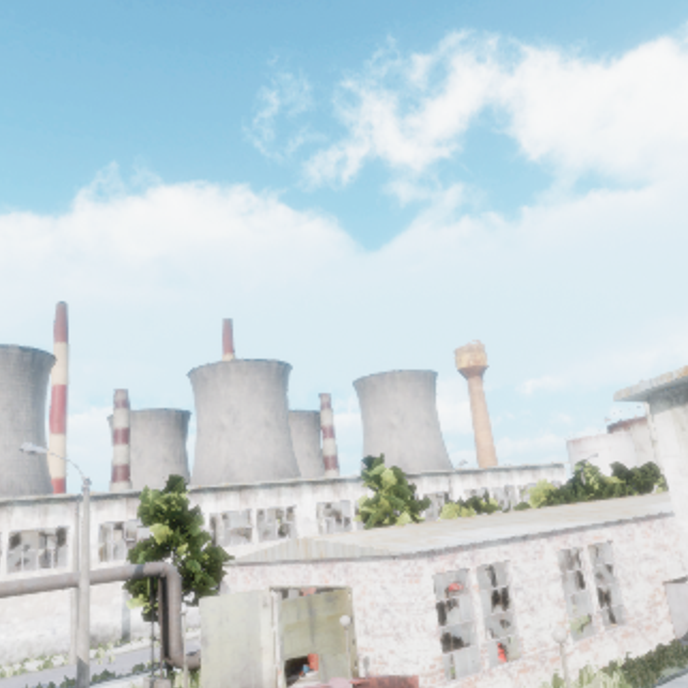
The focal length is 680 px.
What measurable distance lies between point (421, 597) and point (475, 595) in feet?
7.66

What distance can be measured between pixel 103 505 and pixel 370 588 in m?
31.9

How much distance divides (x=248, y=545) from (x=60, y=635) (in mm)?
14370

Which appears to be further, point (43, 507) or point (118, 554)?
point (118, 554)

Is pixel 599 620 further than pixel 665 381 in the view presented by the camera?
Yes

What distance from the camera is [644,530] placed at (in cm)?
2939

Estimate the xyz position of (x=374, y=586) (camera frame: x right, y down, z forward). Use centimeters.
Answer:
(109, 803, 2336)

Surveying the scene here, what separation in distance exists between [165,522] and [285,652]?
14445mm

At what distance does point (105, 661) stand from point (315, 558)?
23.3 m

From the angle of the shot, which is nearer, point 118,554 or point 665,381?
point 665,381

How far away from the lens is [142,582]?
1278 inches

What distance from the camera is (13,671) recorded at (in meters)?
40.9

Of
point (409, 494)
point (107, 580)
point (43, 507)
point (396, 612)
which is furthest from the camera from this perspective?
point (43, 507)

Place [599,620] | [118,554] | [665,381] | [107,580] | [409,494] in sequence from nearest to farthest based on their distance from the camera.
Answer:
[665,381] < [599,620] < [107,580] < [409,494] < [118,554]

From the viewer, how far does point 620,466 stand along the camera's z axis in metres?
60.0

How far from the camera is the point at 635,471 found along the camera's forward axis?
59.8 m

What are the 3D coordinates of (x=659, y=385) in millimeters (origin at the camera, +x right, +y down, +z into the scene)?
(6387, 829, 13655)

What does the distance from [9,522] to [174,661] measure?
20.8 metres

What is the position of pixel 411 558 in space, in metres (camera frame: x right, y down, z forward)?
(2.17, 6.72, 21.99)

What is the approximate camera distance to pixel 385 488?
42.1 meters

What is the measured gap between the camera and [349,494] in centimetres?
6201

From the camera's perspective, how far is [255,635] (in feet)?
92.3

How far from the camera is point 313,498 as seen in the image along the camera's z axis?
59.8 metres
